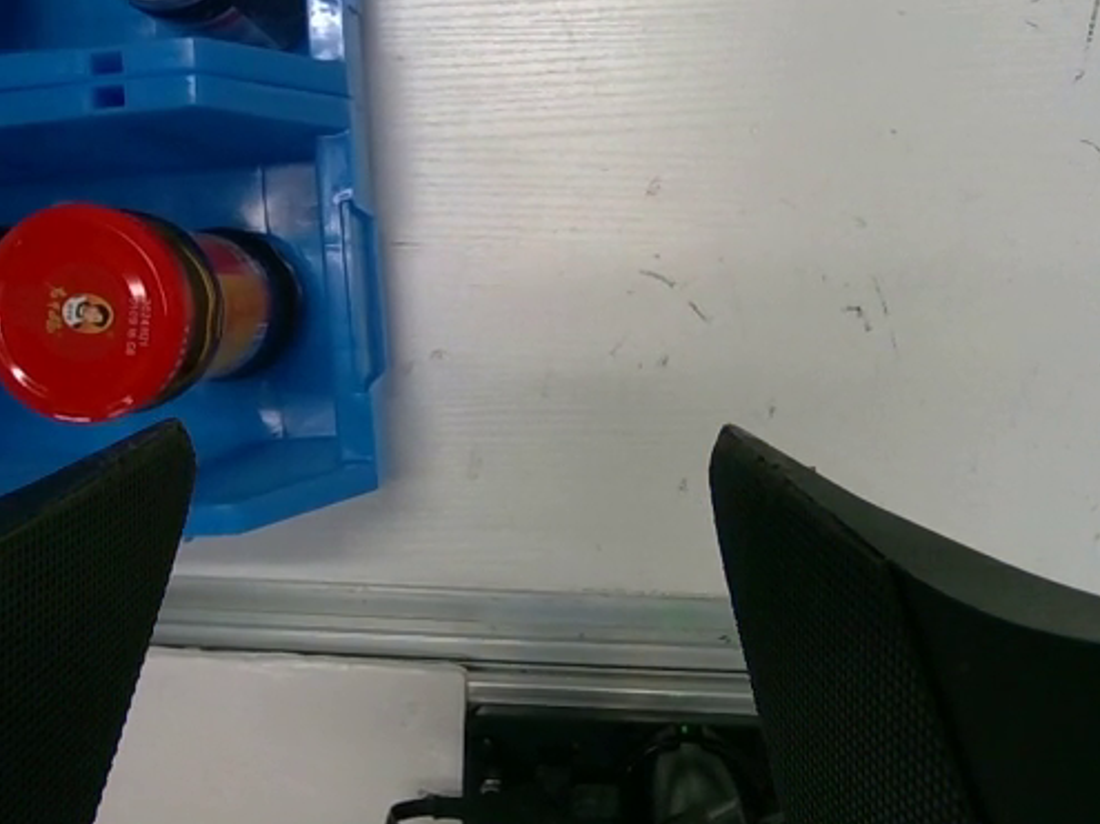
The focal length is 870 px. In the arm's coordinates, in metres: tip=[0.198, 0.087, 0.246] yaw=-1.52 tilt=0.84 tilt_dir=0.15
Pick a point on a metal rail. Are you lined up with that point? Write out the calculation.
Metal rail: pixel (663, 622)
Going straight down, the gripper lands at: (525, 355)
Offset right in the picture ≈ 0.063 m
Offset up in the picture ≈ -0.120 m
Picture right, in the arm's axes = (cos(yaw), sin(yaw)) = (cos(-1.52), sin(-1.52)) = (0.051, -0.999)
Picture up, in the arm's axes = (-sin(yaw), cos(yaw)) = (0.999, 0.051)
Move = offset right × picture right + offset up × picture up = 0.063 × (0.051, -0.999) + (-0.120) × (0.999, 0.051) = (-0.117, -0.069) m
Goal = tip + move = (0.198, 0.087) + (-0.117, -0.069) = (0.081, 0.018) m
Distance to move = √((-0.117)² + (-0.069)²) = 0.136 m
Lined up (within 0.02 m)? 0.136 ≥ 0.02, so no
